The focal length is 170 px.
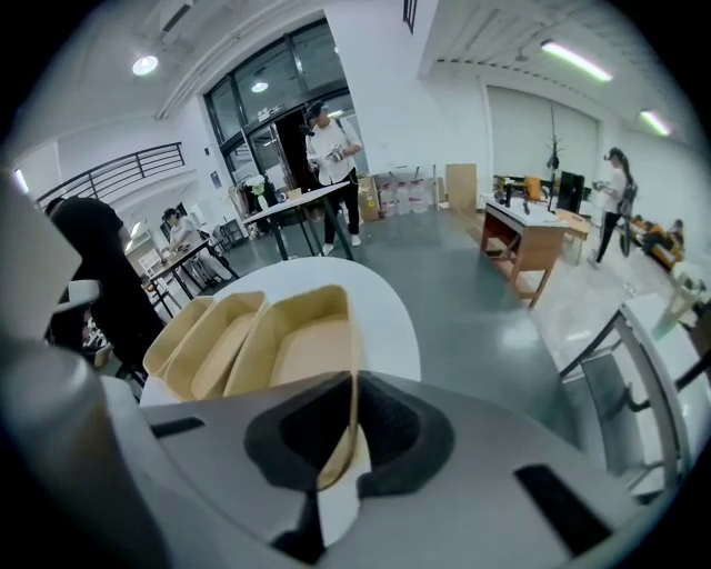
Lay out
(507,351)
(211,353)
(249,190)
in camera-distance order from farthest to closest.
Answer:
(249,190) → (507,351) → (211,353)

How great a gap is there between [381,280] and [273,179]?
436.1 cm

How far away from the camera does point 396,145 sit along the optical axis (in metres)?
2.35

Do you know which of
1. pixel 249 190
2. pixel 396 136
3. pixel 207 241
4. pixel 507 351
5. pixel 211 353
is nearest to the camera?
pixel 211 353

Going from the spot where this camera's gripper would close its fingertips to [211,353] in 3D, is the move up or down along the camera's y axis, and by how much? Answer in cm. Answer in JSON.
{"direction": "down", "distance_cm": 3.5}

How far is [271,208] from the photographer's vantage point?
1.23 m

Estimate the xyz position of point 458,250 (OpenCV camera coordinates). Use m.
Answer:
(0.972, -0.363, 1.453)

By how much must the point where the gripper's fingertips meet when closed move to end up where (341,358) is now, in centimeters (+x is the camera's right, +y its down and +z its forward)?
(-0.8, 1.4, 4.6)

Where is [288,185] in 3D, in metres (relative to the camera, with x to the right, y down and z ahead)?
(-1.579, -2.354, 3.304)

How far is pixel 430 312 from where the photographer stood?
99.2 centimetres

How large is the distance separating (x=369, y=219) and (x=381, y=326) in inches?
108.30

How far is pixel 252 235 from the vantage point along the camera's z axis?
3728mm

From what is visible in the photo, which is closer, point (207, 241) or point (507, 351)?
point (507, 351)

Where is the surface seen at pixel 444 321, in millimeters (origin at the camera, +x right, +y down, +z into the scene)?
(516, 199, 913)

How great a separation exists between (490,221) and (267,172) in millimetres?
4328

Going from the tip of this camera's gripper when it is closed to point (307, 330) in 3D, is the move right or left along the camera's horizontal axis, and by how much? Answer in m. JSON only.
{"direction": "left", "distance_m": 0.048}

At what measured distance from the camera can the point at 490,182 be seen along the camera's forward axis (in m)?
2.41

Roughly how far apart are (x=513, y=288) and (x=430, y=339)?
2.568ft

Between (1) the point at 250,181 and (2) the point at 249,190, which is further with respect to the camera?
(2) the point at 249,190

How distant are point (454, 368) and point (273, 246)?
10.385 feet

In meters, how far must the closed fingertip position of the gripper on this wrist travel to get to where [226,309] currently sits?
0.20

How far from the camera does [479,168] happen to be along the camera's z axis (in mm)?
2310

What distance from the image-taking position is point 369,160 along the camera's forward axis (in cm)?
258.2

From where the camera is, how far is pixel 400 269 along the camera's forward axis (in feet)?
4.65

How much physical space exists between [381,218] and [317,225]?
1.34 metres

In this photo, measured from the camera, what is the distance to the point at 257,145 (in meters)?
2.73

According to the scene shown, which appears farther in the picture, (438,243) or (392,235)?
(392,235)
